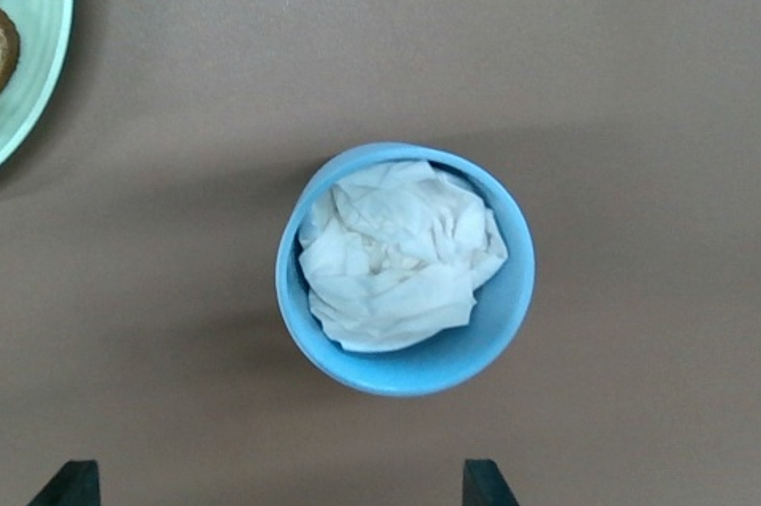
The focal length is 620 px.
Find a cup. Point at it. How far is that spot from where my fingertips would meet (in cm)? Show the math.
Where the fingertips would meet: at (283, 473), depth ≈ 16.4 cm
Cup: at (456, 354), depth ≈ 20.9 cm
Forward = object depth − fingertip depth = 20.9 − 16.4 = 4.5 cm
Right of the fingertips ≈ 5.6 cm
Down from the fingertips ≈ -2.4 cm
Distance = √(forward² + right² + down²) = √(4.5² + 5.6² + (-2.4)²) = 7.6 cm
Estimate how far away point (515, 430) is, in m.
0.321
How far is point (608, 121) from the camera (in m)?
0.283
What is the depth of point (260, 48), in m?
0.268
